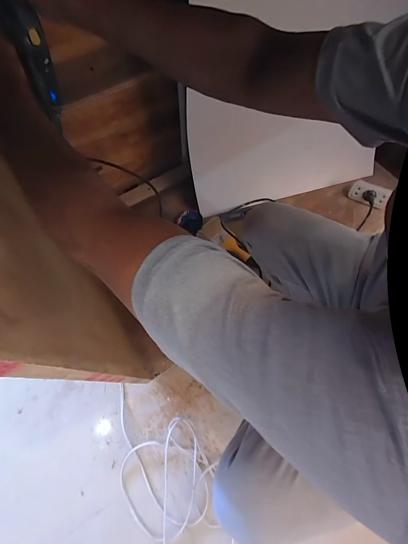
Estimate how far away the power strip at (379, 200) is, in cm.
81.5
